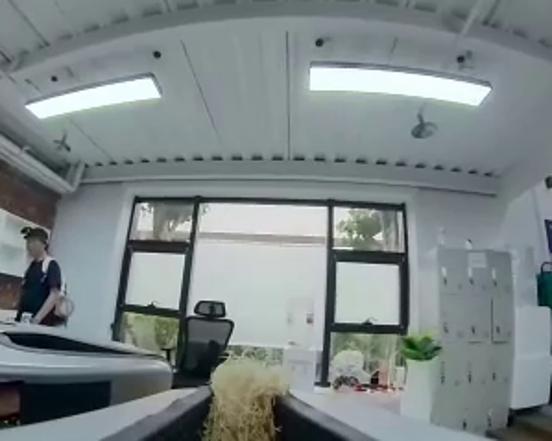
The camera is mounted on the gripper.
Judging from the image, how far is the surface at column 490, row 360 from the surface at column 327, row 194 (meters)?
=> about 2.47 m
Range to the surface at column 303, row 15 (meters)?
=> about 1.43 m
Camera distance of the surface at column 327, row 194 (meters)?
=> about 3.35 m
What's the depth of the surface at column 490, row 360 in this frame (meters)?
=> about 2.13 m
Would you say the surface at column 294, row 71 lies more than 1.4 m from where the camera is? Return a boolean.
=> true
